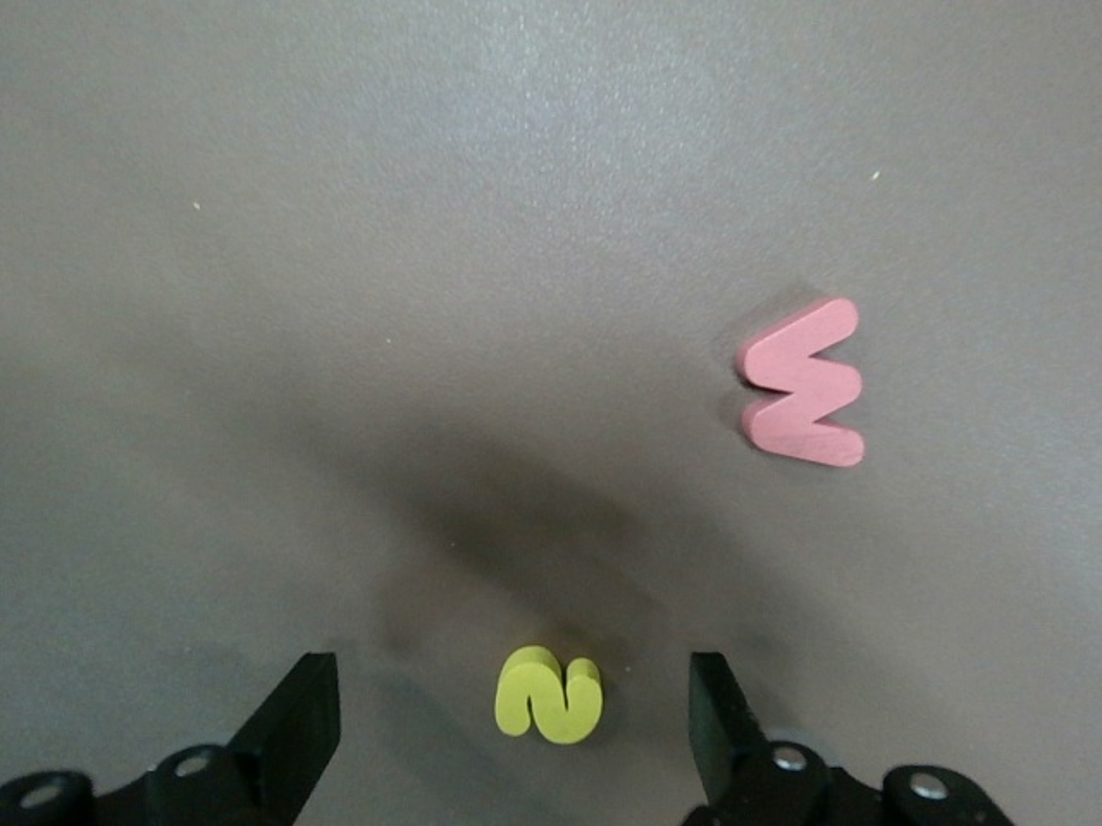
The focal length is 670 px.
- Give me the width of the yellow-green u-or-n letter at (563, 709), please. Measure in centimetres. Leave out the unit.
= 2.4
